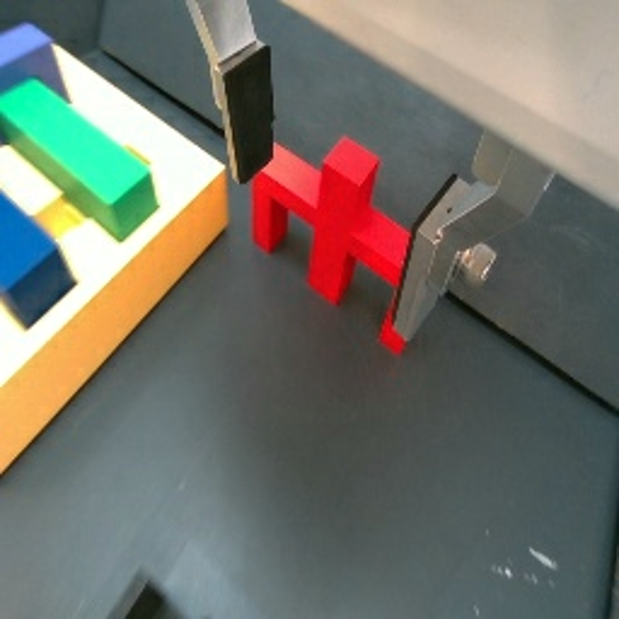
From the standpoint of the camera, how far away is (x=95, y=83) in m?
0.354

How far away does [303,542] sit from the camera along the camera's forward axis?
24.1 cm

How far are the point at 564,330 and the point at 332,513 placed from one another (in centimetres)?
22.5

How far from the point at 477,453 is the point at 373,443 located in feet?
0.261

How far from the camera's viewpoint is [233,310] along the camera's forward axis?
317mm

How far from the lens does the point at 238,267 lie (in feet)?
1.114

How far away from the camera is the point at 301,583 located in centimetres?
23.1

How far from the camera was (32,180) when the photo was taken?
290 millimetres

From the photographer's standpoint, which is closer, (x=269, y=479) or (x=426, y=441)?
(x=269, y=479)

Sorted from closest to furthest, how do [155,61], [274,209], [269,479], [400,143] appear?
1. [269,479]
2. [274,209]
3. [400,143]
4. [155,61]

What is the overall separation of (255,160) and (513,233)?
0.250 m

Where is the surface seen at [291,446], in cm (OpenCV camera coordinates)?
(-0.8, 7.3, 27.0)

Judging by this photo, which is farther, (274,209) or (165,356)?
(274,209)

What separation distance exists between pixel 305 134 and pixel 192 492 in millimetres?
270

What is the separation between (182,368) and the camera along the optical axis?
289mm

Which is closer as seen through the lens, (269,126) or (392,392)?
(269,126)

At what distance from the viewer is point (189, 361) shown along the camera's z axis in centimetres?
29.2

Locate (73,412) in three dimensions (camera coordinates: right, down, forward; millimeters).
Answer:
(-162, 55, 265)

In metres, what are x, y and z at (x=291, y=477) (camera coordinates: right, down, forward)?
(-0.008, 0.087, 0.259)

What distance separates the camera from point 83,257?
261 millimetres

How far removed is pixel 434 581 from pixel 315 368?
0.135 metres

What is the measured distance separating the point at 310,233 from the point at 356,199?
0.113 m

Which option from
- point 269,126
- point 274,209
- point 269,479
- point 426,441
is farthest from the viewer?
point 274,209
